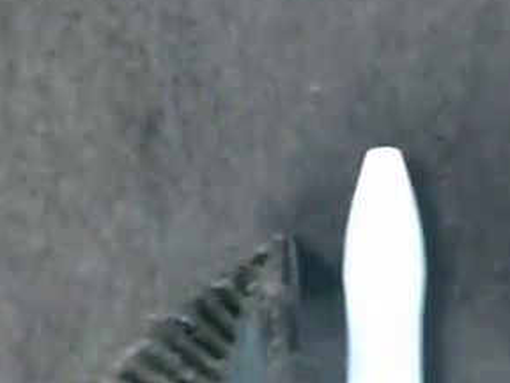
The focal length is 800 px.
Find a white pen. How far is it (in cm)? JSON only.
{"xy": [385, 351], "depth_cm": 11.4}
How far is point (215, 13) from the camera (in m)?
0.112
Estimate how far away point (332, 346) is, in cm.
12.3
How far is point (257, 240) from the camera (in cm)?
11.9
